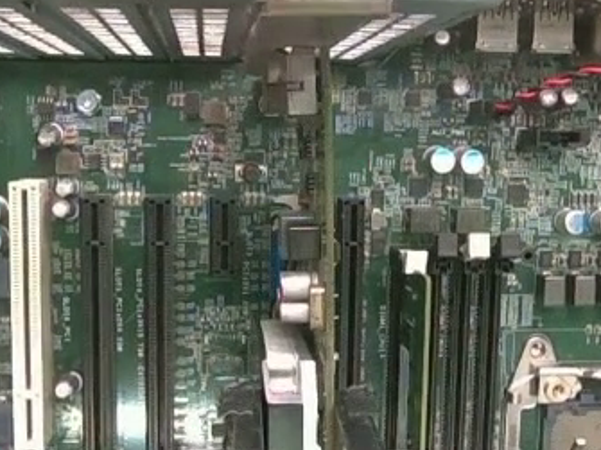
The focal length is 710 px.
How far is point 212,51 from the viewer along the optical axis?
0.645 ft

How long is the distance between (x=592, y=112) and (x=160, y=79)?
145 mm

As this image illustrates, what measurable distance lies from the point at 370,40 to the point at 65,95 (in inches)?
4.08

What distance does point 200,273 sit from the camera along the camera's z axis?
0.233 m

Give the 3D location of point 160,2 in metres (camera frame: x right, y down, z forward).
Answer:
(-0.025, -0.040, 0.124)

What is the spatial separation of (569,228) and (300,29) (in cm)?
14.5

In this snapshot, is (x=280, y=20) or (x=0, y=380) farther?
(x=0, y=380)

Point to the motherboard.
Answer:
(185, 117)

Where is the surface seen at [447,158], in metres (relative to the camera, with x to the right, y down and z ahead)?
(0.047, -0.022, 0.232)

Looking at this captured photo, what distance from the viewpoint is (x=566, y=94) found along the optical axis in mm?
229

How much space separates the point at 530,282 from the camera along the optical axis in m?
0.247

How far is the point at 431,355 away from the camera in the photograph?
0.244 meters

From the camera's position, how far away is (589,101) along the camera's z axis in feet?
0.792

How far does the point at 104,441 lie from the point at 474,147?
0.158 metres

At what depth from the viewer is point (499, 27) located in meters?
0.219

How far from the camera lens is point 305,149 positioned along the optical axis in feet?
0.761
